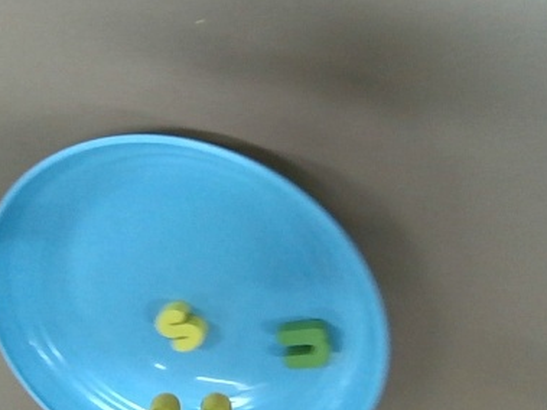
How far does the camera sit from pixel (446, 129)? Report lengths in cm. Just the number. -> 22.5
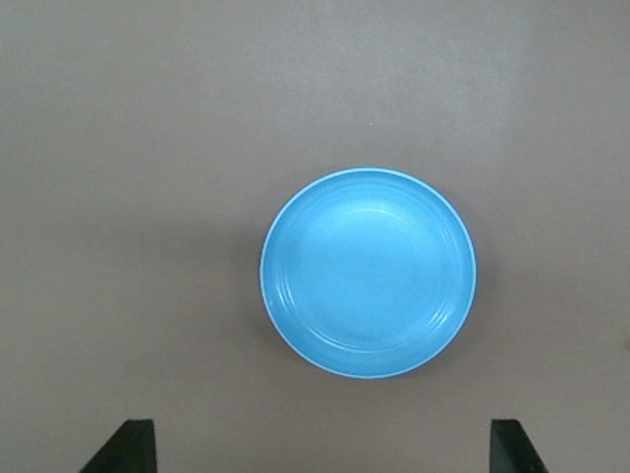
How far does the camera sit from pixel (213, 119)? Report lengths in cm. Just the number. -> 53.1
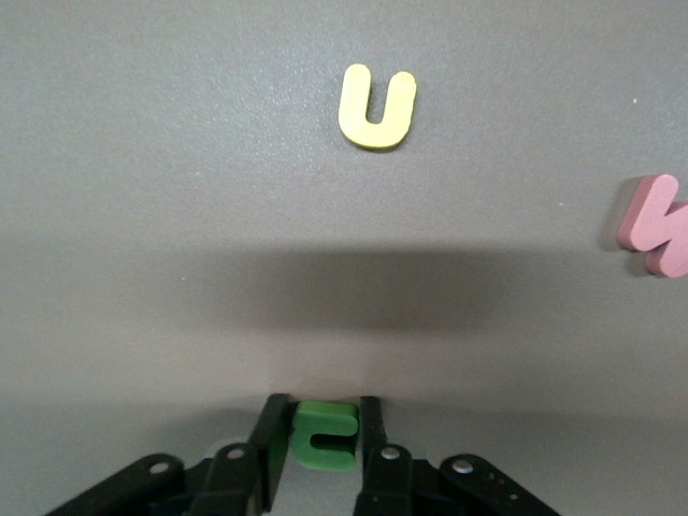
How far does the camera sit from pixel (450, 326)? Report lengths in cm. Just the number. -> 15.0
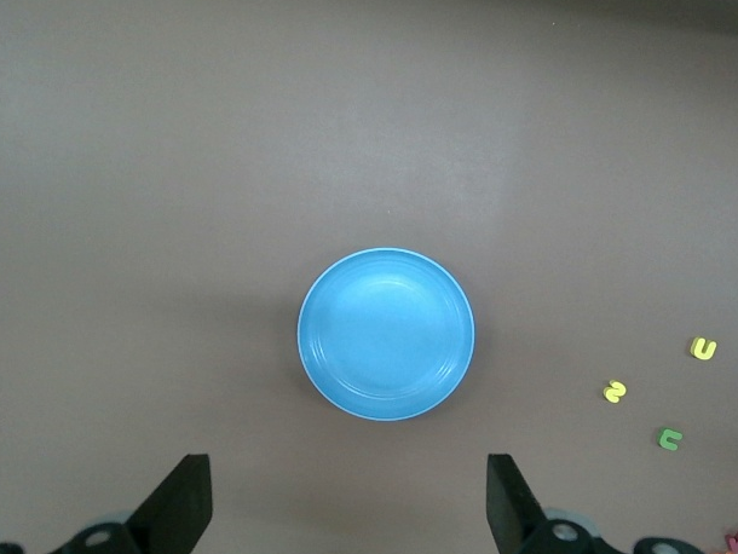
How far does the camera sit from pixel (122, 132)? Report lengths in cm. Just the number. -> 52.8
